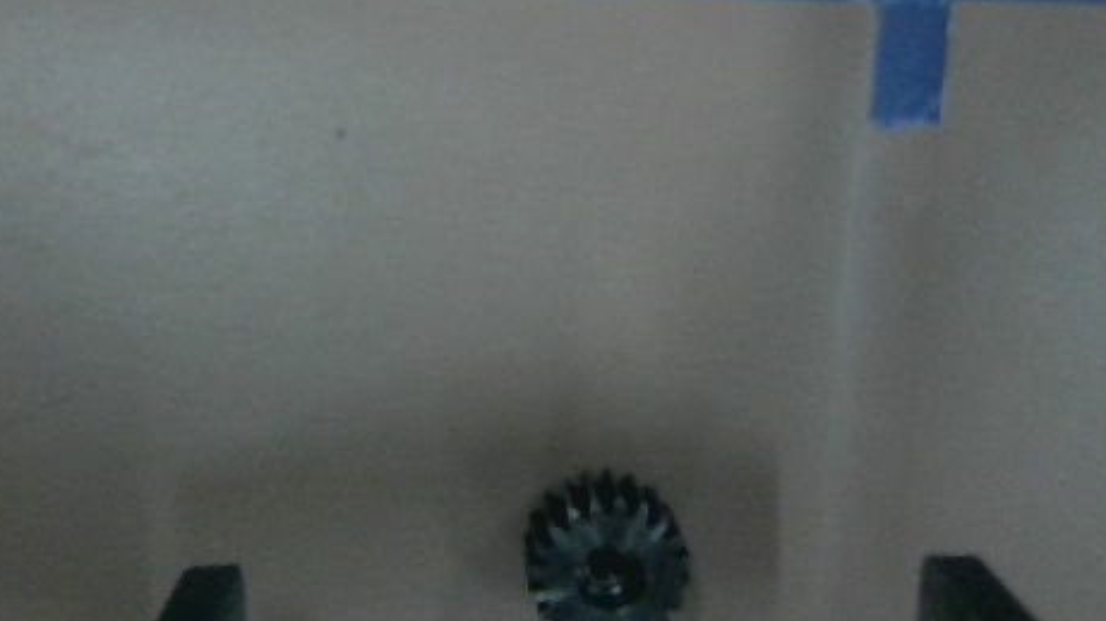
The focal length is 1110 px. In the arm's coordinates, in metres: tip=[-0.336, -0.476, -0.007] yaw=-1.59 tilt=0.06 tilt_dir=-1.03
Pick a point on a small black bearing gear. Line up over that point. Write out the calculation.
Small black bearing gear: pixel (608, 559)
Where the gripper would land: (574, 585)
Gap right in the image ≈ 0.004 m
Gap up in the image ≈ 0.005 m
Image right, in the arm's axes = (cos(yaw), sin(yaw)) = (cos(-1.59), sin(-1.59)) = (-0.019, -1.000)
Image up, in the arm's axes = (-sin(yaw), cos(yaw)) = (1.000, -0.019)
Move = gap right × image right + gap up × image up = 0.004 × (-0.019, -1.000) + 0.005 × (1.000, -0.019) = (0.005, -0.004) m
Target = tip + move = (-0.336, -0.476) + (0.005, -0.004) = (-0.331, -0.480) m
Distance to move = √(0.005² + (-0.004)²) = 0.006 m
Lined up to begin with (within 0.02 m)? 0.006 < 0.02, so yes
